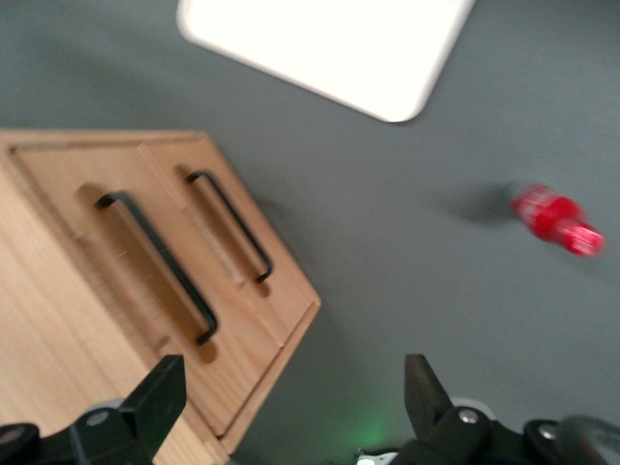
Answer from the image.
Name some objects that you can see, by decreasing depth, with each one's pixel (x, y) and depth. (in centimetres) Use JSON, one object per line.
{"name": "white rectangular board", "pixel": [384, 60], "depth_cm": 49.8}
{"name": "red bottle", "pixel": [552, 216], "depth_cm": 39.4}
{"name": "wooden cabinet", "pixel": [170, 252], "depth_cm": 35.0}

